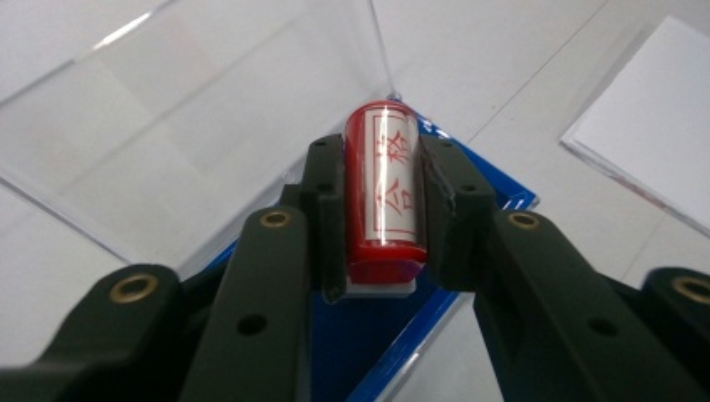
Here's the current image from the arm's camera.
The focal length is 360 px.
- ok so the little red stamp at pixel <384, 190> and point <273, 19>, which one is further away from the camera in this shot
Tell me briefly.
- That would be point <273, 19>.
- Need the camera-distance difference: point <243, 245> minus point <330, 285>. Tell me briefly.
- Something like -0.022 meters.
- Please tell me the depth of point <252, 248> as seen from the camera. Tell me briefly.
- Roughly 0.070 meters.
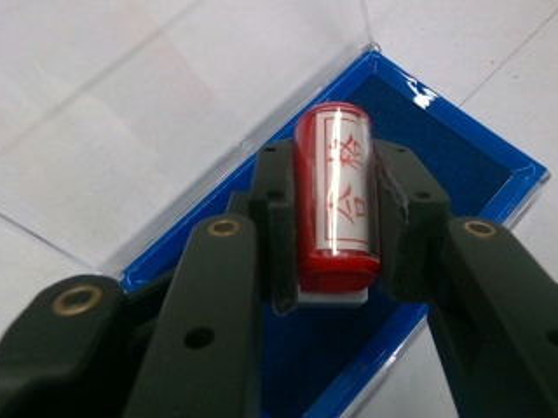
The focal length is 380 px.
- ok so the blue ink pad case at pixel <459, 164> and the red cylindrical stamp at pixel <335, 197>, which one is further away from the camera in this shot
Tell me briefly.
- That would be the blue ink pad case.
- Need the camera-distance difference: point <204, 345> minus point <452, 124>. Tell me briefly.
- Something like -0.081 meters.
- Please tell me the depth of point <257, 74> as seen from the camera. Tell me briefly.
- Roughly 0.175 meters.
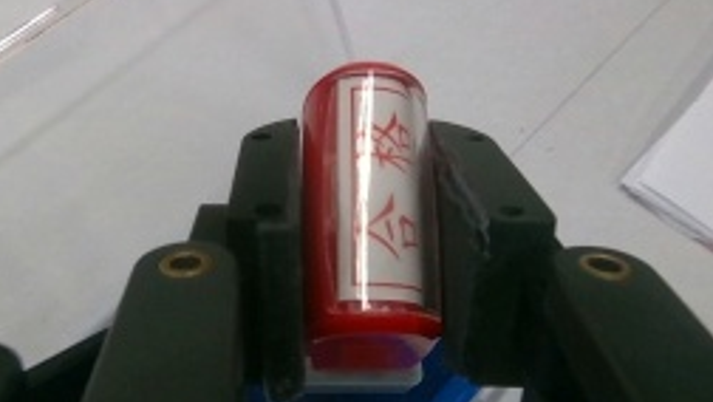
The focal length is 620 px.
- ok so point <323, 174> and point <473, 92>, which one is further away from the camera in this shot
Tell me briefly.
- That would be point <473, 92>.
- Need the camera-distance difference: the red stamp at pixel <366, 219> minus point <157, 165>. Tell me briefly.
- Something like -0.118 meters.
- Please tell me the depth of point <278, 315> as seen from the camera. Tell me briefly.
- Roughly 0.086 meters.
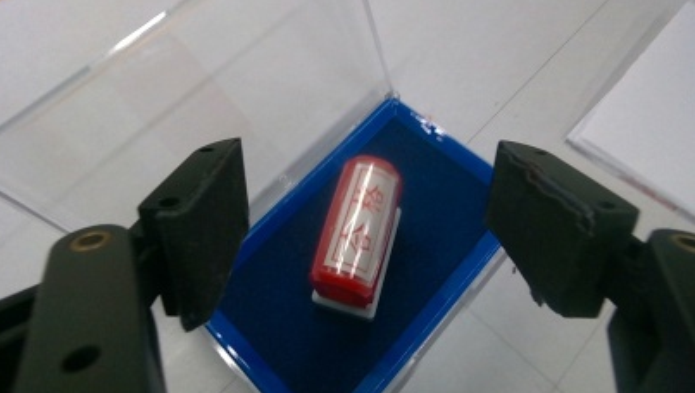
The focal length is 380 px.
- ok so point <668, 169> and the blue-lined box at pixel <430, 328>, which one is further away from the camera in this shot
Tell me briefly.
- That would be point <668, 169>.
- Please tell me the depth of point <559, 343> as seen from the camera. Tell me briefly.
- Roughly 0.151 meters.
